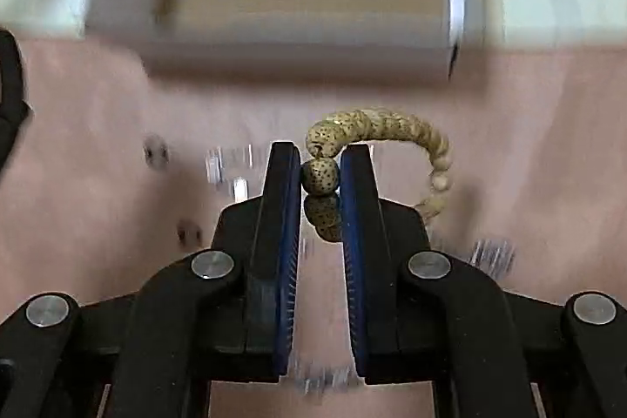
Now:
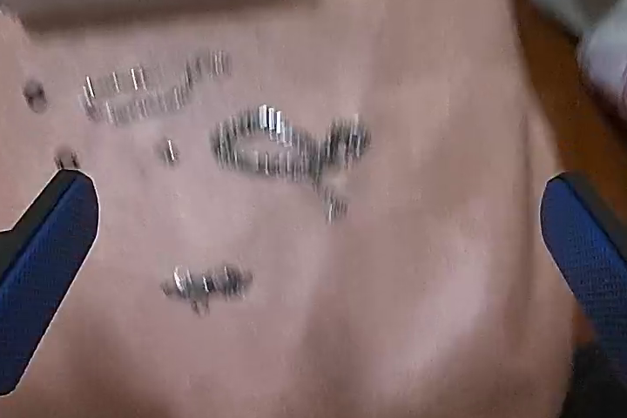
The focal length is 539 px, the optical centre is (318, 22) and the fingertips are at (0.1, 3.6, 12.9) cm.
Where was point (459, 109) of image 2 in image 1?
[606, 240]
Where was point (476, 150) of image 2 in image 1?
[612, 287]
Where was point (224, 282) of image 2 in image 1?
[341, 380]
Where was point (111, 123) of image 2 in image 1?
[241, 199]
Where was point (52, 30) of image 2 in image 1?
[178, 79]
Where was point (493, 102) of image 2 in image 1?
out of view
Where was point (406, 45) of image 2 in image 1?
[567, 160]
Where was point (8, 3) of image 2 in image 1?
[129, 45]
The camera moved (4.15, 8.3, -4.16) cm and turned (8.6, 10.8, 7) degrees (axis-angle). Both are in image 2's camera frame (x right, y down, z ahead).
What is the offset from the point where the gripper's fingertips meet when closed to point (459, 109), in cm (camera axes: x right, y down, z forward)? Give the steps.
In image 1: (606, 240)
Lens distortion: too large to triangulate
Depth by eye ≈ 28.0 cm
Right of the camera ≈ 7.6 cm
Down from the camera ≈ 4.7 cm
From the fingertips = (right, down, depth) − fingertips = (7.6, 4.7, 28.0) − (0.1, 3.6, 12.9) = (7.5, 1.1, 15.1) cm
Between the fingers? no
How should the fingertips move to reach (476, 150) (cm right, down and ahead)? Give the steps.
In image 1: (612, 287)
Lens distortion: too large to triangulate
Depth by eye ≈ 26.9 cm
Right of the camera ≈ 8.3 cm
Down from the camera ≈ 6.7 cm
From the fingertips = (right, down, depth) − fingertips = (8.3, 6.7, 26.9) − (0.1, 3.6, 12.9) = (8.2, 3.1, 14.0) cm
Between the fingers? no
